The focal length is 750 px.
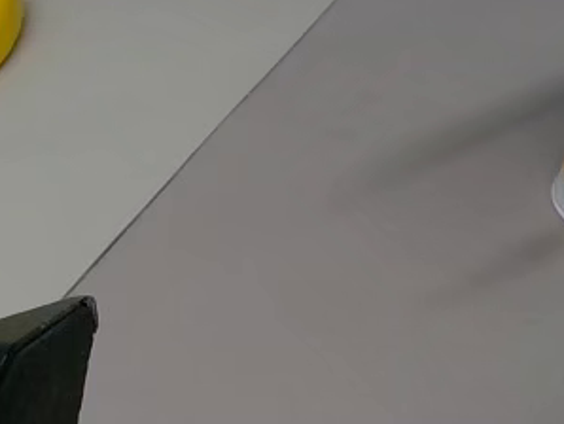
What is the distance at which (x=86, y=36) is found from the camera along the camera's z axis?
0.555 meters

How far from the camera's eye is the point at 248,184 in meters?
0.417

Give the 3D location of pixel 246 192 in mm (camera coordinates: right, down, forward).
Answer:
(-19, -10, 413)

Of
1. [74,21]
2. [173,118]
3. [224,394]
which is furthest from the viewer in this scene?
[74,21]

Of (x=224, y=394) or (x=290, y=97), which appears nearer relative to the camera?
(x=224, y=394)

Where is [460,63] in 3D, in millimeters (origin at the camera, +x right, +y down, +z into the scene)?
(114, -94, 487)

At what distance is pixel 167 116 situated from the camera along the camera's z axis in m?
0.471

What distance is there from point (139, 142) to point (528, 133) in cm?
22.7

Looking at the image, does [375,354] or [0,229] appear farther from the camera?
[0,229]

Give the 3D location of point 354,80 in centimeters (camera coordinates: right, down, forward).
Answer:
(4.6, -8.3, 48.3)

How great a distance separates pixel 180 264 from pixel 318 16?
249 mm

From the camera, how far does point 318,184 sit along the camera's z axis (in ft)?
1.350

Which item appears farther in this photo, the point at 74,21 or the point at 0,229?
the point at 74,21

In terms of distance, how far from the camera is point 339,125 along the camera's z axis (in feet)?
1.474

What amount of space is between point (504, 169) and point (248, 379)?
0.610 ft

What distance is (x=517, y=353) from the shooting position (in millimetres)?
318

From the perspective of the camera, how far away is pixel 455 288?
34.8cm

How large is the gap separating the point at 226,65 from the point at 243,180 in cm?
12.2

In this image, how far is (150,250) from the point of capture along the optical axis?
386 mm

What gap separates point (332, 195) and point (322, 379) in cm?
11.9

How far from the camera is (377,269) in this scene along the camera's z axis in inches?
14.22

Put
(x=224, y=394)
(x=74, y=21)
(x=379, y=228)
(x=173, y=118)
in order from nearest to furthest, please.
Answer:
(x=224, y=394), (x=379, y=228), (x=173, y=118), (x=74, y=21)

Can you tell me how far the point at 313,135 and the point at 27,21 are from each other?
0.271 metres
